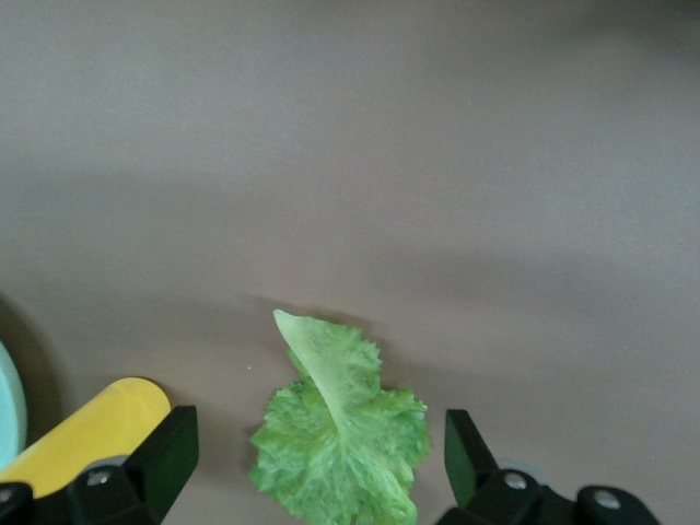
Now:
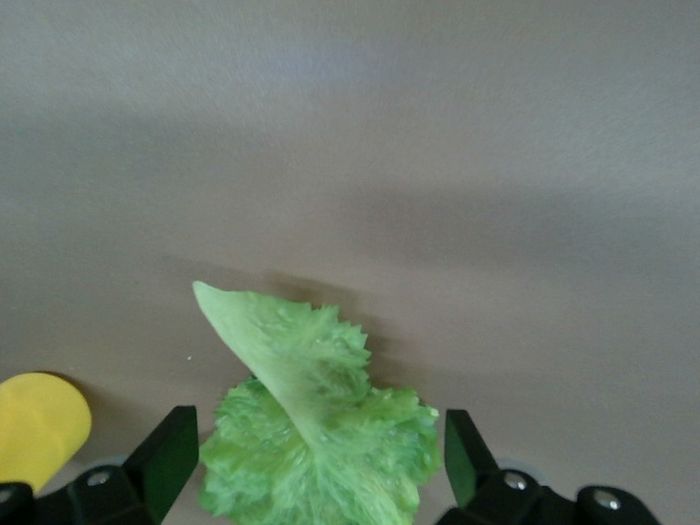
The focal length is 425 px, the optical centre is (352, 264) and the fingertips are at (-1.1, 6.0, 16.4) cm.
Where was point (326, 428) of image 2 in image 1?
[350, 415]
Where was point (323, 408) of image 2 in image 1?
[348, 401]
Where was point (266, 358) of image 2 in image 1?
[316, 361]
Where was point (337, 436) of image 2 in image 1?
[357, 421]
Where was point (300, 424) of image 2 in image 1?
[333, 411]
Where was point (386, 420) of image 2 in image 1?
[391, 410]
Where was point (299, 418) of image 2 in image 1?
[333, 406]
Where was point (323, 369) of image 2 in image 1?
[350, 372]
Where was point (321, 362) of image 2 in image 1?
[349, 367]
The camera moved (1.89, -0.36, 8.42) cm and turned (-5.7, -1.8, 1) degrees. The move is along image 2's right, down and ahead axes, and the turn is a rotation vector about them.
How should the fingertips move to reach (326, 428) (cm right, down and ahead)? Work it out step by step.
Match in image 1: (350, 415)
Lens distortion: small
Corrected for the turn = (350, 415) rotated by (5.7, 1.8, -1) degrees = (365, 369)
Parallax in y = 369 − 428 = -59 px
Pixels from centre = 369 − 264 = 105 px
Depth = (focal length × move down − pixels from centre × move ahead) / parallax = (425 × (-0.36) − 105 × 8.42) / (-59) = (-153 − 884.1) / (-59) = -1037.1 / (-59) = 17.6 cm
Right of the camera = (x − centre x) × depth / focal length = (326 − 352) × 17.6 / 425 = -1.1 cm
Down from the camera = (y − centre y) × depth / focal length = (428 − 264) × 17.6 / 425 = 6.8 cm
From the fingertips = (right, down, depth) − fingertips = (-1.1, 6.8, 17.6) − (-1.1, 6.0, 16.4) = (0.0, 0.8, 1.2) cm
Between the fingers? maybe
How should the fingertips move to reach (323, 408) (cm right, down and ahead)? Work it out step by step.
Match in image 1: (348, 401)
Lens distortion: small
Corrected for the turn = (348, 401) rotated by (5.7, 1.8, -1) degrees = (363, 356)
Parallax in y = 356 − 408 = -52 px
Pixels from centre = 356 − 264 = 92 px
Depth = (focal length × move down − pixels from centre × move ahead) / parallax = (425 × (-0.36) − 92 × 8.42) / (-52) = (-153 − 774.64) / (-52) = -927.64 / (-52) = 17.8 cm
Right of the camera = (x − centre x) × depth / focal length = (323 − 352) × 17.8 / 425 = -1.2 cm
Down from the camera = (y − centre y) × depth / focal length = (408 − 264) × 17.8 / 425 = 6.0 cm
From the fingertips = (right, down, depth) − fingertips = (-1.2, 6.0, 17.8) − (-1.1, 6.0, 16.4) = (-0.1, 0.0, 1.4) cm
Between the fingers? maybe
